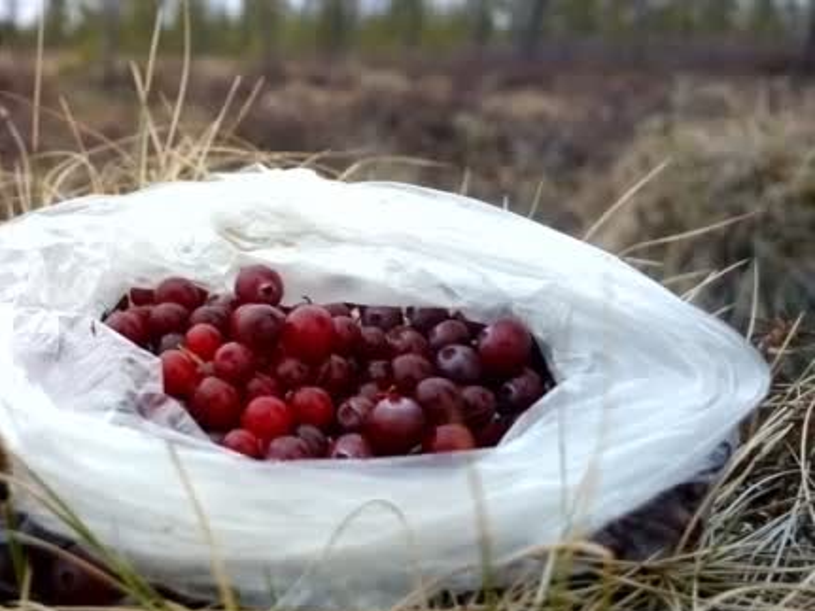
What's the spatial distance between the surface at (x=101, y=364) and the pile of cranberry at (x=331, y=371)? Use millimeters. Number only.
63
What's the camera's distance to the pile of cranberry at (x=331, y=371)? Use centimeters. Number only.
54.0
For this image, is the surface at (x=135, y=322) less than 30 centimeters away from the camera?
no
